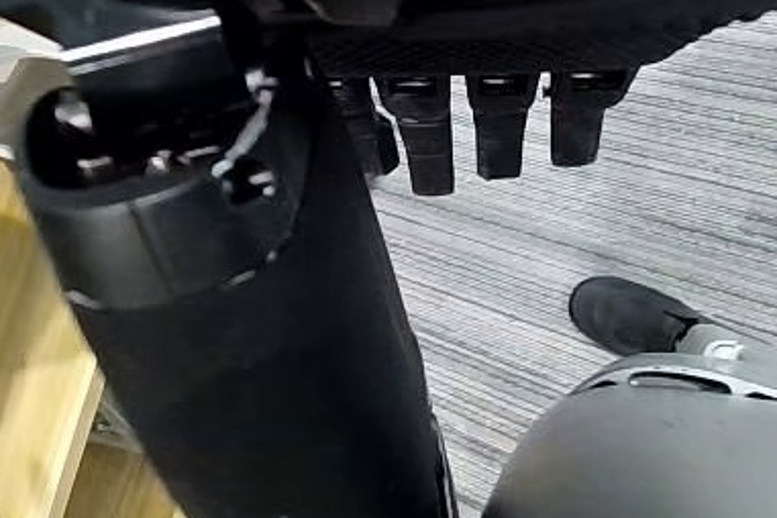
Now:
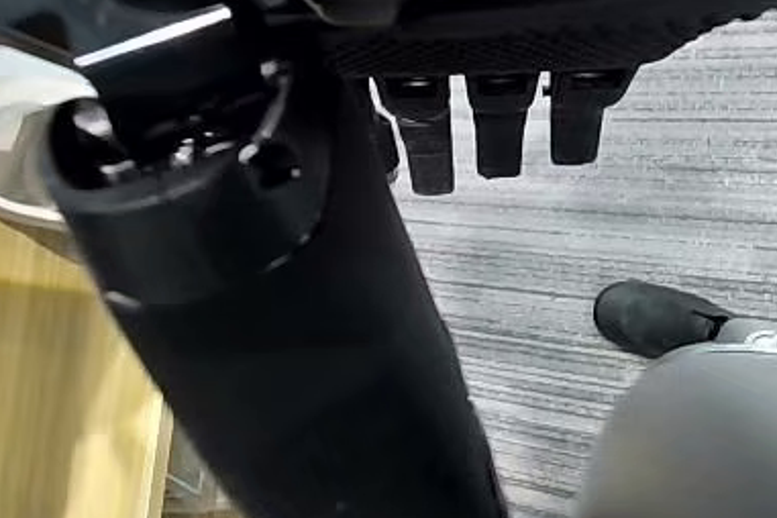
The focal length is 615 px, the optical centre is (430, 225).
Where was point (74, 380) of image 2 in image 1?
[26, 313]
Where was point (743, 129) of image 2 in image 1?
[729, 196]
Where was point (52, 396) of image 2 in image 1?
[4, 323]
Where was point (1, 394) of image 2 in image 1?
out of view
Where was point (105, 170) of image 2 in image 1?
on the gripper
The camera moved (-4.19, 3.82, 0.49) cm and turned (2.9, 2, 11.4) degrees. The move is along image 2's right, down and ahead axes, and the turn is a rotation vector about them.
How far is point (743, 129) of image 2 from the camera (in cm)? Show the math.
In image 1: (729, 196)
Lens distortion: small
Corrected for the turn = (729, 196) rotated by (-2.9, -2, -11.4) degrees = (694, 172)
Disparity in x = 694 - 743 = -49 px
Pixels from centre = 694 - 430 = 264 px
Depth = (focal length * move right - pixels from centre * move ahead) / disparity = (615 * (-4.19) - 264 * 0.49) / (-49) = (-2576.85 - 129.36) / (-49) = -2706.21 / (-49) = 55.2 cm
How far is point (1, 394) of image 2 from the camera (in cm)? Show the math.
In image 1: out of view, so can't triangulate
Estimated depth: about 46.9 cm
